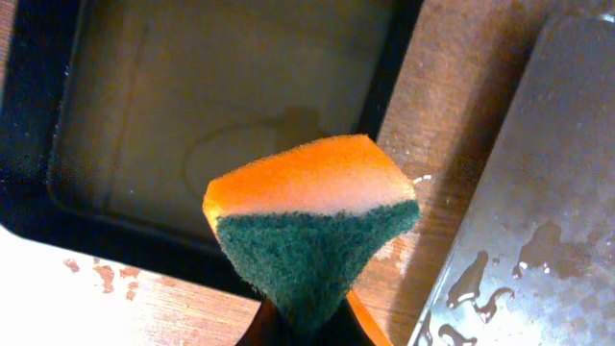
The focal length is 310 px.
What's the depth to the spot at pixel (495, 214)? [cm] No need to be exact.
From where the picture was taken, the spot at pixel (495, 214) is about 22 cm away.

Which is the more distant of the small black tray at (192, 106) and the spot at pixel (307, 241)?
Of the small black tray at (192, 106) and the spot at pixel (307, 241), the camera is farther from the small black tray at (192, 106).

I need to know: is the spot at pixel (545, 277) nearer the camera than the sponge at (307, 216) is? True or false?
False

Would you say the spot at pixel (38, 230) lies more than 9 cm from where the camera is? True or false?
True

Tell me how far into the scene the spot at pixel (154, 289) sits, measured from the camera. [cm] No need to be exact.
Along the camera's viewing axis, the spot at pixel (154, 289) is 21 cm out.

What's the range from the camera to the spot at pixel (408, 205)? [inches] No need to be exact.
Seen from the camera, the spot at pixel (408, 205) lies at a depth of 3 in.

